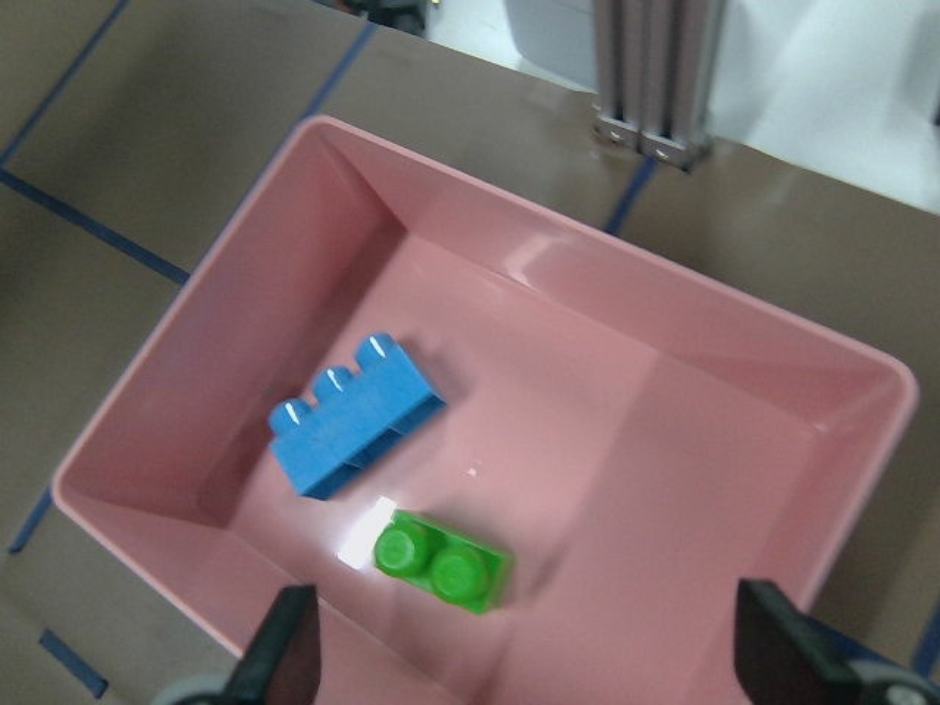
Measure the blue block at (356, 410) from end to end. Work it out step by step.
Real size ~ 9.5 cm
Edges: (282, 468), (414, 365)
Size in the image = sqrt((414 - 282)**2 + (468 - 365)**2) = 167 px
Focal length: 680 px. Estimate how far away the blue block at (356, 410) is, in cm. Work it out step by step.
Depth = focal length * real size / size in the image = 680 * 9.5 / 167 = 38.7 cm
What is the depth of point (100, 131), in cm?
55.2
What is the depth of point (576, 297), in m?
0.392
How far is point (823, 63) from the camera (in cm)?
47.9
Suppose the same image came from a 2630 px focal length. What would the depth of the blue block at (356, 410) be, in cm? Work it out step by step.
Depth = focal length * real size / size in the image = 2630 * 9.5 / 167 = 149.6 cm
